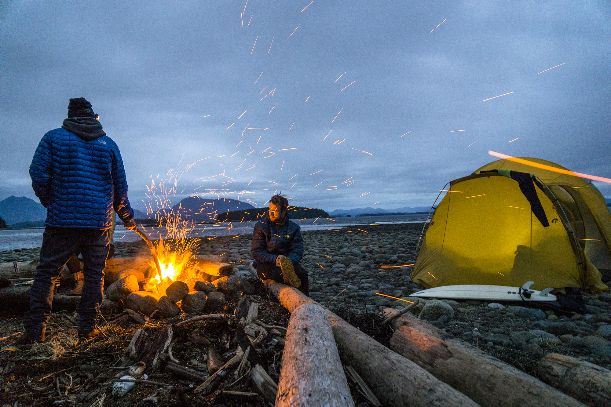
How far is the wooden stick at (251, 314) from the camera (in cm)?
375.6
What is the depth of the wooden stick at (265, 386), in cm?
228.1
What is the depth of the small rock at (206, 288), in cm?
462.9
